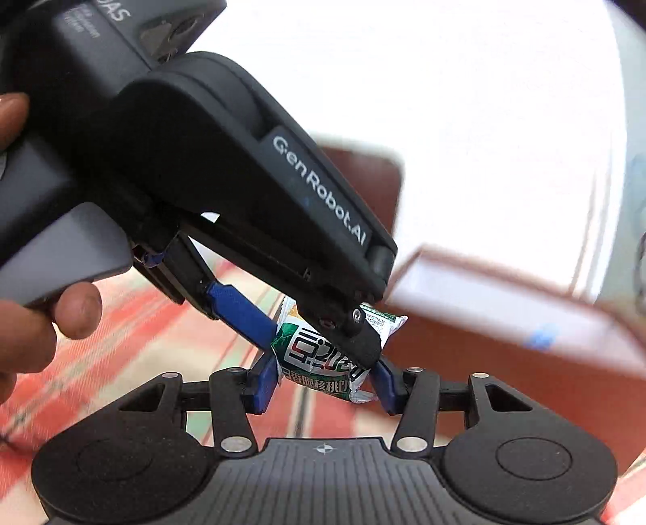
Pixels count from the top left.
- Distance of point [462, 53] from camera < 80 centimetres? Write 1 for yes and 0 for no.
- 1
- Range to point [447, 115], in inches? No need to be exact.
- It's about 17 inches away.
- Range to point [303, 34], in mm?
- Approximately 401 millimetres.
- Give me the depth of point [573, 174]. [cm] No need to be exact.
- Depth: 44 centimetres.
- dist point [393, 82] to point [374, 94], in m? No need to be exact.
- Around 0.04 metres, point to point.
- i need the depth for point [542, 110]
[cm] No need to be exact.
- Somewhere near 41 centimetres.
